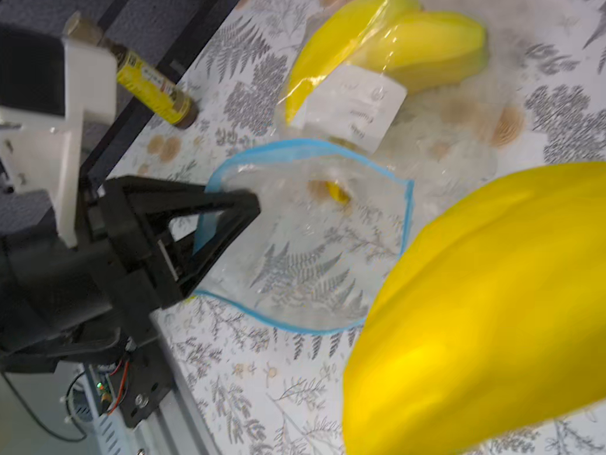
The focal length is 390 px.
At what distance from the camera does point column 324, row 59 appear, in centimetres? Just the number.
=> 35
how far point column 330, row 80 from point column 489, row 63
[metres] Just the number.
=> 0.16
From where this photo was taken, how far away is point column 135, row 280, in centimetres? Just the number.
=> 23
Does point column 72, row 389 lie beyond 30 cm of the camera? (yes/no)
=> yes
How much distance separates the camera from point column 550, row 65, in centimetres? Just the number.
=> 32
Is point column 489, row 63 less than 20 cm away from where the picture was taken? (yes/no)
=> no
